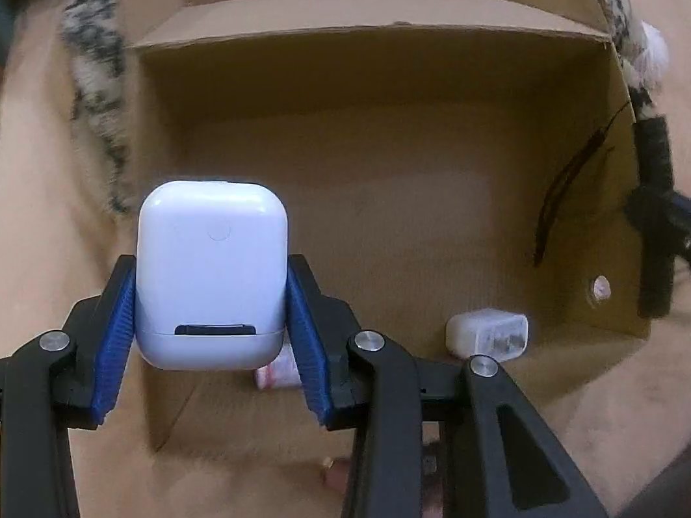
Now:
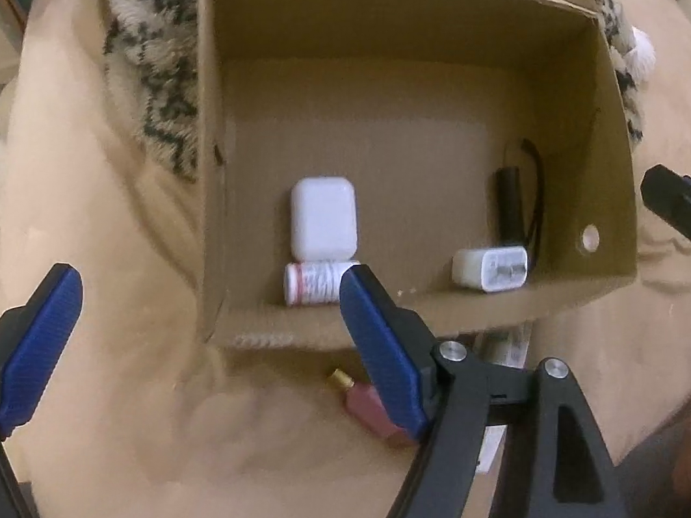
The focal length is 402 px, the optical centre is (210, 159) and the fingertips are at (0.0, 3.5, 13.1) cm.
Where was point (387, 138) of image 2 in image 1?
[371, 199]
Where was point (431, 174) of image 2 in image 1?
[420, 237]
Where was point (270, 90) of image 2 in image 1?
[239, 156]
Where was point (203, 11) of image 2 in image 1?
[136, 92]
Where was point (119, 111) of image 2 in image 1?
[88, 182]
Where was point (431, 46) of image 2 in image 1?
[418, 91]
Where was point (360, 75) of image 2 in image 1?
[340, 129]
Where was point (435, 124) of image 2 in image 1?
[425, 179]
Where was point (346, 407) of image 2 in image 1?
[325, 483]
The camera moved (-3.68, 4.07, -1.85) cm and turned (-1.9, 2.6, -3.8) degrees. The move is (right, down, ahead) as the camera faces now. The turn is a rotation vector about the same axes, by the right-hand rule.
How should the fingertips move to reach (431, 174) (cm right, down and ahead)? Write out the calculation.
Match in image 1: (420, 237)
Lens distortion: too large to triangulate
Depth ≈ 26.4 cm
Right of the camera ≈ 16.2 cm
Down from the camera ≈ 1.1 cm
Offset = (right, down, depth) − fingertips = (16.2, 1.1, 26.4) − (0.0, 3.5, 13.1) = (16.2, -2.4, 13.3) cm
Between the fingers? no
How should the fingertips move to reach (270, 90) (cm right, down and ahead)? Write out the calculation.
Match in image 1: (239, 156)
Lens distortion: small
Without the rotation = (239, 156) rotated by (1.9, -2.6, 3.8) degrees = (221, 144)
Shift in y = 144 − 90 = 54 px
Pixels from centre = 144 − 159 = -15 px
Depth = (focal length × move down − pixels from centre × move ahead) / shift = (402 × 4.07 − (-15) × (-1.85)) / 54 = (1636.14 − 27.75) / 54 = 1608.39 / 54 = 29.8 cm
Right of the camera = (x − centre x) × depth / focal length = (270 − 210) × 29.8 / 402 = 4.4 cm
Down from the camera = (y − centre y) × depth / focal length = (90 − 159) × 29.8 / 402 = -5.1 cm
Offset = (right, down, depth) − fingertips = (4.4, -5.1, 29.8) − (0.0, 3.5, 13.1) = (4.4, -8.6, 16.7) cm
Between the fingers? no
